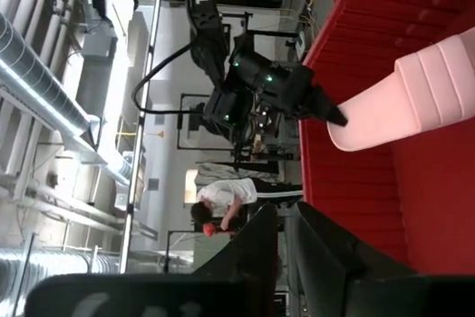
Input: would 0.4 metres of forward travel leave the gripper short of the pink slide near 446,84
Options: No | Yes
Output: No
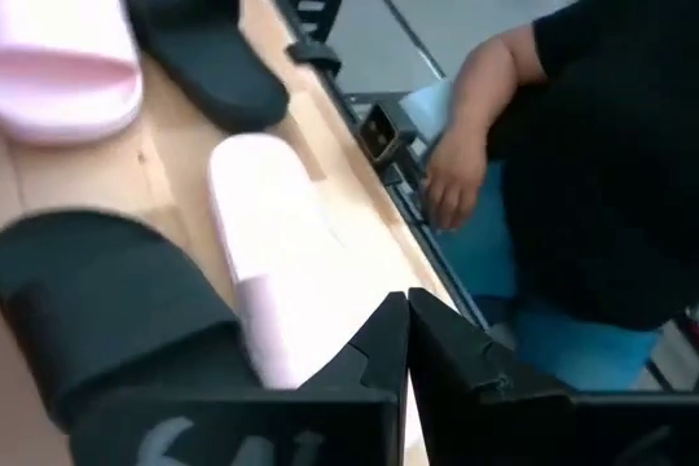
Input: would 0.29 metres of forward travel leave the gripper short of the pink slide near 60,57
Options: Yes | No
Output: No
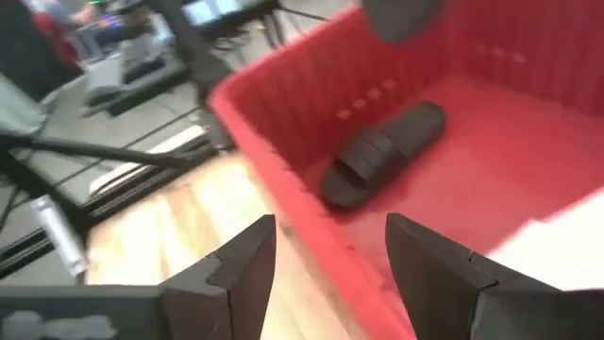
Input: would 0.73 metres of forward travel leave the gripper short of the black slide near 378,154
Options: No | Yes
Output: No
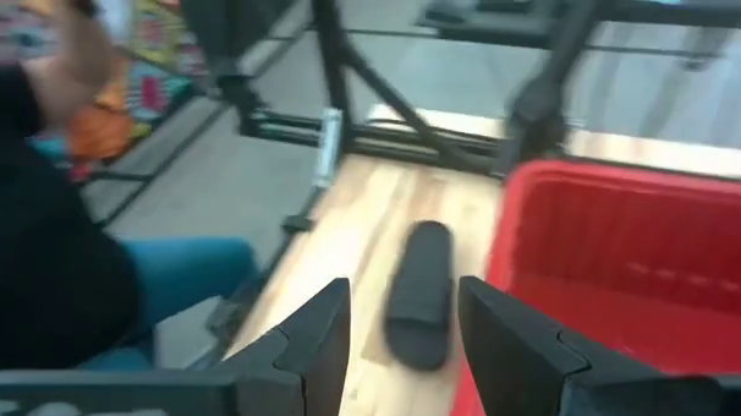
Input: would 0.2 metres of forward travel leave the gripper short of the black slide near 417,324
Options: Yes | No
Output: Yes
